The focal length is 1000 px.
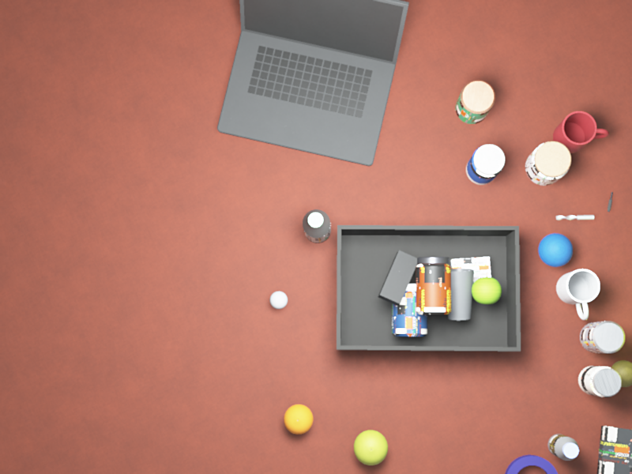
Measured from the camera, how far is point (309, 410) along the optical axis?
7.043ft

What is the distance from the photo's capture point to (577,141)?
2.23m

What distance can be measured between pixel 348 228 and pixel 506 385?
0.49 m

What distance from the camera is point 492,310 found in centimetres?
219.4

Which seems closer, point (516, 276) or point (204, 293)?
point (516, 276)

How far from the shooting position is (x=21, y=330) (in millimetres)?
2220

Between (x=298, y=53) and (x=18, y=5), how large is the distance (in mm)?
656

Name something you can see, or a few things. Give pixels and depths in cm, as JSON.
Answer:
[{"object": "mug", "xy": [577, 131], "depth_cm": 223.2}, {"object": "jar", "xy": [600, 381], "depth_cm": 204.7}]

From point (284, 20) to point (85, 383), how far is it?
909 millimetres

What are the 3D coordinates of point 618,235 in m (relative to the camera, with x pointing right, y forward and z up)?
(0.668, 2.208, 0.004)

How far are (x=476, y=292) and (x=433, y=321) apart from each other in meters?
0.14

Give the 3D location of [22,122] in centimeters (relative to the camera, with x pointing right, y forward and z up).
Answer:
(-66.6, 227.3, 26.1)

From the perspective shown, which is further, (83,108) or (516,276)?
(83,108)

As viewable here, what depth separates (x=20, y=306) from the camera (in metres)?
2.23

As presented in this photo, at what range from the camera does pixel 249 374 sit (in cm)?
219.6

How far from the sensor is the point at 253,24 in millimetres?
2236

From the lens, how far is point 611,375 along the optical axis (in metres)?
2.05
